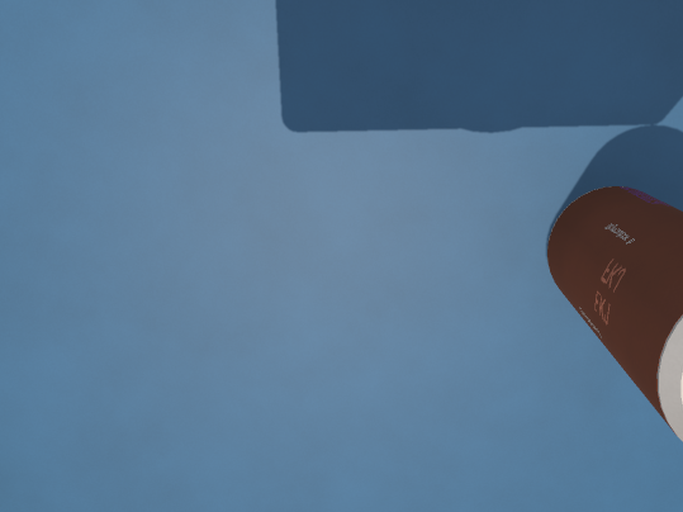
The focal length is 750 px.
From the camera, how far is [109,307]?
323 mm

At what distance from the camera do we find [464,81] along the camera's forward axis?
0.29 m

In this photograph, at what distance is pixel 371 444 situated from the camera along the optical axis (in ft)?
1.10

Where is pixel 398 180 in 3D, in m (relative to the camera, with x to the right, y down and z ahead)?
(0.023, -0.031, 0.304)

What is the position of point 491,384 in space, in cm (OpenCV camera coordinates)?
(6.5, 5.6, 32.5)

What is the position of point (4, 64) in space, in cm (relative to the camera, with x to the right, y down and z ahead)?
(-13.0, -7.4, 30.0)

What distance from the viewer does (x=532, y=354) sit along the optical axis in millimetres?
321

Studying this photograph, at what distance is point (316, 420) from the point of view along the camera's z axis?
1.092ft

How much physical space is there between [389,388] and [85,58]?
0.597ft

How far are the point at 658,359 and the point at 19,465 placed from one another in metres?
0.28

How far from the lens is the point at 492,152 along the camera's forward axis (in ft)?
0.98

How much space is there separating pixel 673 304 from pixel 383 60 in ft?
0.51

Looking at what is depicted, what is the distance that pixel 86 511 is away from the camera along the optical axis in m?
0.35

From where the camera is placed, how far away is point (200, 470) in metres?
0.34

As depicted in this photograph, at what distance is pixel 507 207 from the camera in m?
0.30

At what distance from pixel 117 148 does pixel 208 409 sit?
0.385 ft
